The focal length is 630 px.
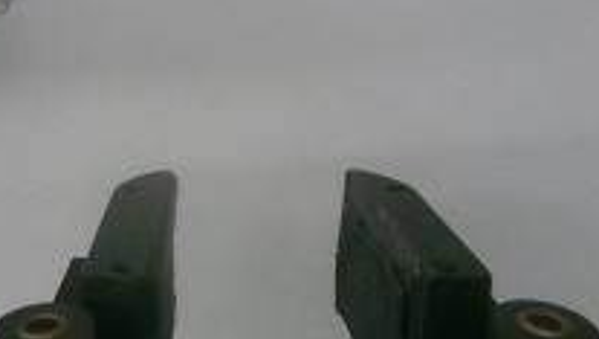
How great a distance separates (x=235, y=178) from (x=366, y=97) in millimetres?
45

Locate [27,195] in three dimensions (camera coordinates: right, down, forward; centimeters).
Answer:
(-8.4, 0.8, 18.3)

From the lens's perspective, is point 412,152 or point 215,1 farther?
point 215,1

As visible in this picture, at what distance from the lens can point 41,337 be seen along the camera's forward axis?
6.4 cm

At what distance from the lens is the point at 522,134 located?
0.170 metres

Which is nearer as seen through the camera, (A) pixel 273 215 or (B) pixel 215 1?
(A) pixel 273 215

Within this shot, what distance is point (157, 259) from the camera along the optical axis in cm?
7.6

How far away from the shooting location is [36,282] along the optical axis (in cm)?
16.3

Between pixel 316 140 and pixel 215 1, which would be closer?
pixel 316 140

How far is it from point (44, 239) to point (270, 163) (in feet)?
0.223

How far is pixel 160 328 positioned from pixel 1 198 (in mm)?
131

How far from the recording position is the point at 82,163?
18.8 cm

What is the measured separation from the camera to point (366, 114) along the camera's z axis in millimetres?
182

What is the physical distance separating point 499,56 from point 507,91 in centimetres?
1.4

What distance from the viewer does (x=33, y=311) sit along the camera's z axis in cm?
6.8

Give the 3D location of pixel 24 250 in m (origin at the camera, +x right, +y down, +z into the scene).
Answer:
(-0.079, 0.023, 0.170)

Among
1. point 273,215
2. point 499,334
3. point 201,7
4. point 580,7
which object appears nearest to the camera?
point 499,334

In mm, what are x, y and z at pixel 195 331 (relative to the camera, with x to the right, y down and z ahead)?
(-25, 39, 148)

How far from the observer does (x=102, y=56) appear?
0.219m

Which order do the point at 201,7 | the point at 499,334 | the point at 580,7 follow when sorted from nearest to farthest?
the point at 499,334 → the point at 580,7 → the point at 201,7

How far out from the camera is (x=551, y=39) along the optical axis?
18.9 cm

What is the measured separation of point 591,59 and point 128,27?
14.9 cm

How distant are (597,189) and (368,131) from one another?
0.056 meters
